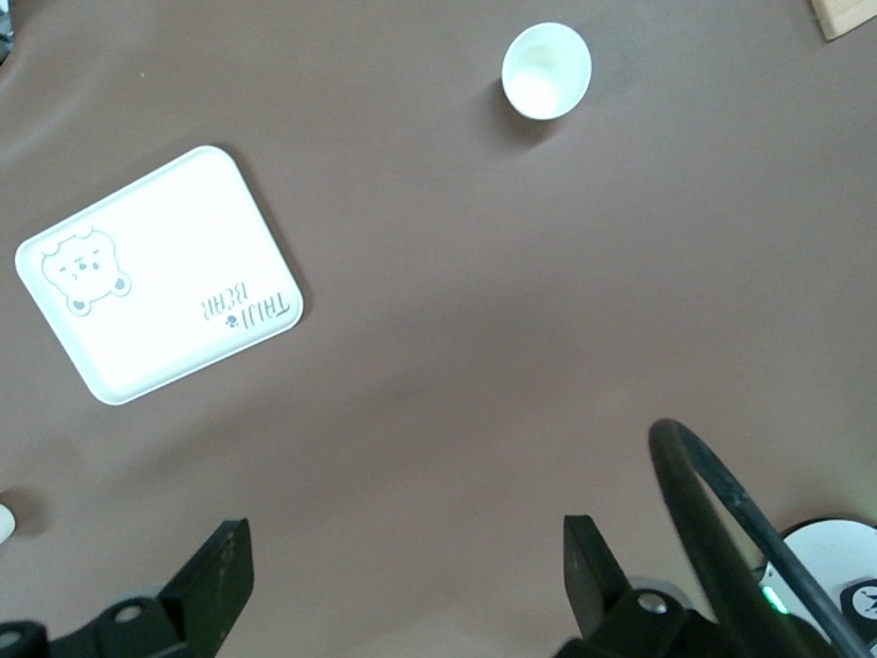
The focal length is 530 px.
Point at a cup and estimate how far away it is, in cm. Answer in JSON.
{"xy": [546, 65], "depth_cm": 46.7}
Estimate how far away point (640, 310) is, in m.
0.576
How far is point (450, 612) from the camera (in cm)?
69.4
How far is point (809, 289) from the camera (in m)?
0.554
